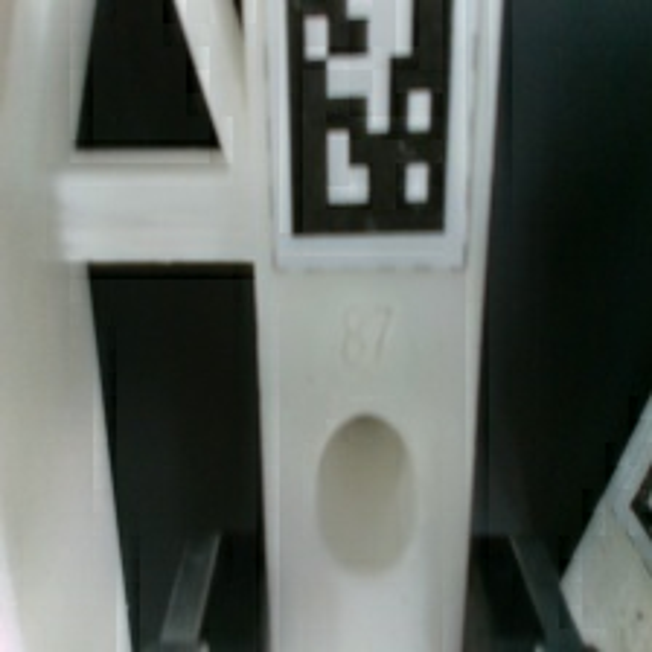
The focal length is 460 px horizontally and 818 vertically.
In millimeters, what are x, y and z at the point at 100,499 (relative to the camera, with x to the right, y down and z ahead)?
(-49, 21, 98)

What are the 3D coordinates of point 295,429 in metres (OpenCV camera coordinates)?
(-0.005, 0.009, 0.065)

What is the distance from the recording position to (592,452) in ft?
0.312

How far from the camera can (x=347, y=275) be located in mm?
60

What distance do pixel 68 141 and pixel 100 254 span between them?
0.045 ft

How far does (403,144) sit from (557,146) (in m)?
0.043

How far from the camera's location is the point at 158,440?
99 millimetres

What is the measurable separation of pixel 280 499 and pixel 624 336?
7.0 cm

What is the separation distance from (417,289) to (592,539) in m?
0.060

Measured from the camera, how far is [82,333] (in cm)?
9.1

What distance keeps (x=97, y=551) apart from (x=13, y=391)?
34 millimetres

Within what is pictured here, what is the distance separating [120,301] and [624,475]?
102 millimetres

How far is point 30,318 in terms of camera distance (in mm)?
75

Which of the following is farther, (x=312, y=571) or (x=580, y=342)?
(x=580, y=342)

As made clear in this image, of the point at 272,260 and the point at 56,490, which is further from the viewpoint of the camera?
the point at 56,490

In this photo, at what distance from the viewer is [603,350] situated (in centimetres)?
9.1

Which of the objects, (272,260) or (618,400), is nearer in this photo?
(272,260)

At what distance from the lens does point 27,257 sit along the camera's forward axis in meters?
0.070

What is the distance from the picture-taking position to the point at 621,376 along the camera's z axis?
0.092 meters

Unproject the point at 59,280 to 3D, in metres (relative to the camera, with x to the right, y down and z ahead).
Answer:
(-0.048, -0.004, 0.083)

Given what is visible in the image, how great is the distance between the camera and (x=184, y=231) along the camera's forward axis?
0.068 m
